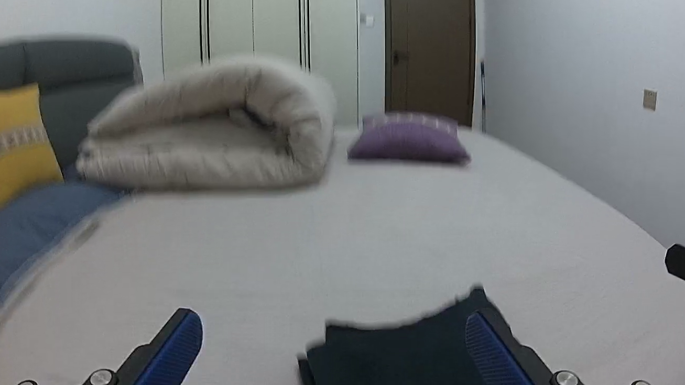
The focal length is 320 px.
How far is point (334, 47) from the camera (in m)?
2.050
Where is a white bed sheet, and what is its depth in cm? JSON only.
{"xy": [382, 242], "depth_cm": 60.2}
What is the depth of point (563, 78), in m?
1.432
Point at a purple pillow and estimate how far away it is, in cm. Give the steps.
Location: (391, 135)
Edge pixels: (360, 135), (458, 139)
Size in the image = √((458 - 360)² + (139 - 135)²) = 98 px
True size ≈ 33.8 cm
Depth = focal length · true size / size in the image = 320 · 33.8 / 98 = 110.4 cm
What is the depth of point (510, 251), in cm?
54.3
